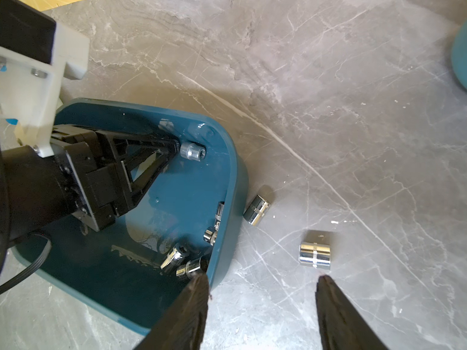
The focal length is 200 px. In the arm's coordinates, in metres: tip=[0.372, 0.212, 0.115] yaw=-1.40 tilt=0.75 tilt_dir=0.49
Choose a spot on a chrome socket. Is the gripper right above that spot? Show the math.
Chrome socket: at (193, 152)
Going straight down, the gripper lands at: (288, 255)
Gap right in the picture: about -0.101 m
Gap up in the picture: about 0.100 m
Picture right, in the arm's axes = (cos(yaw), sin(yaw)) = (cos(-1.40), sin(-1.40)) = (0.170, -0.985)
Picture up, in the arm's axes = (-sin(yaw), cos(yaw)) = (0.985, 0.170)
Move = gap right * picture right + gap up * picture up = -0.101 * (0.170, -0.985) + 0.100 * (0.985, 0.170) = (0.081, 0.116) m
Goal = tip + move = (0.372, 0.212) + (0.081, 0.116) = (0.453, 0.328) m
Length of the move = sqrt(0.081^2 + 0.116^2) = 0.141 m
Lined up (within 0.02 m)? 0.141 >= 0.02, so no
